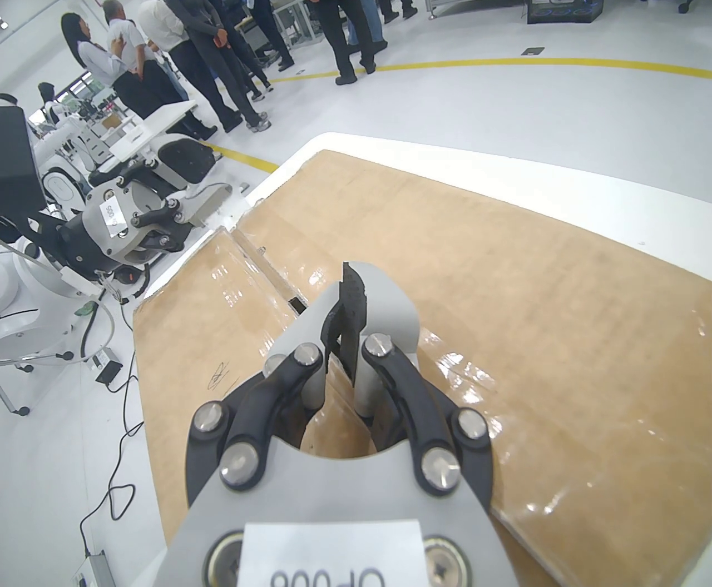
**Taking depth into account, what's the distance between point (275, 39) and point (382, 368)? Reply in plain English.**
The direct distance between point (275, 39) and point (382, 368) works out to 4705 mm.

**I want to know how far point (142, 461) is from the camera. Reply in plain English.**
Judging by eye, point (142, 461) is 1040 mm from the camera.

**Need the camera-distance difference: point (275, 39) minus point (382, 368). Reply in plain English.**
Seen from the camera, point (275, 39) lies further off than point (382, 368) by about 3268 mm.

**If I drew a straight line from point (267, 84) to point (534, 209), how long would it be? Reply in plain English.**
distance from point (267, 84) to point (534, 209) is roughly 3861 mm

